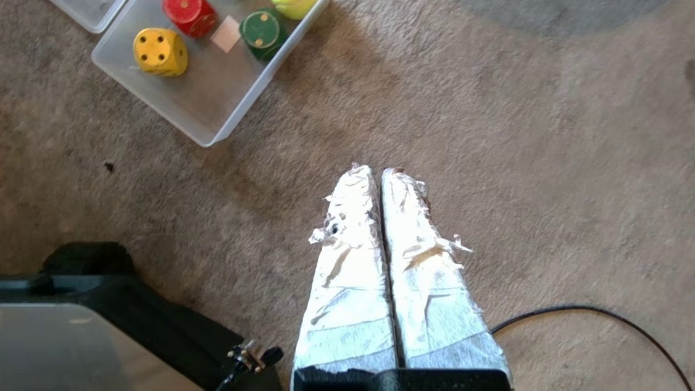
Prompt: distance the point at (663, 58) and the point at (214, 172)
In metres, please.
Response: roughly 0.656 m

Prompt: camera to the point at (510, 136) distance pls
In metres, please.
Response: Somewhere near 0.569 m.

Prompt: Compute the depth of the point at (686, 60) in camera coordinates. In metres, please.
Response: The point at (686, 60) sits about 0.568 m away.

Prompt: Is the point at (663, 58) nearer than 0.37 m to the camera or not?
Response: no

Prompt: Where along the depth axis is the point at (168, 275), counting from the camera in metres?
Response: 0.582 m or so.

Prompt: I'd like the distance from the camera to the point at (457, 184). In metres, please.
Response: Roughly 0.574 m.

